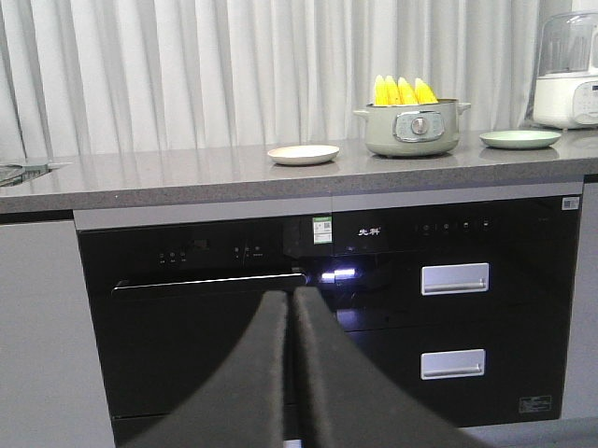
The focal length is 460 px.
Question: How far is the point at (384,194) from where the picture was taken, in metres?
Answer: It's roughly 1.069 metres from the lens.

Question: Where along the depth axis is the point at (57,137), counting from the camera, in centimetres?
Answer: Roughly 163.3 centimetres.

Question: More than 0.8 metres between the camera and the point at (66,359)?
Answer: Yes

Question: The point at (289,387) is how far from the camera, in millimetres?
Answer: 116 millimetres or so.

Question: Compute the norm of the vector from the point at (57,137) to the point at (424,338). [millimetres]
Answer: 1355 millimetres or so.

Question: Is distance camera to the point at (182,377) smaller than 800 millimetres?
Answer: No

